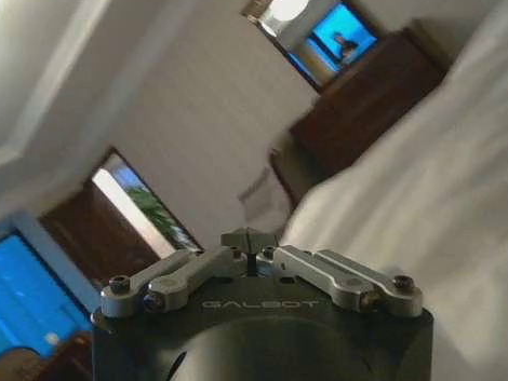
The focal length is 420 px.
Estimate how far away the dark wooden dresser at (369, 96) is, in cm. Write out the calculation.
Actual size ~ 111.9 cm
Opposite edges: (308, 152), (424, 46)
Apparent size = sqrt((424 - 308)**2 + (152 - 46)**2) = 157 px
Depth = focal length * actual size / apparent size = 420 * 111.9 / 157 = 299.4 cm
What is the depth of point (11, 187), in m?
4.787
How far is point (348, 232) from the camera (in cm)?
52.8
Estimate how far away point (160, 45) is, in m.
4.155
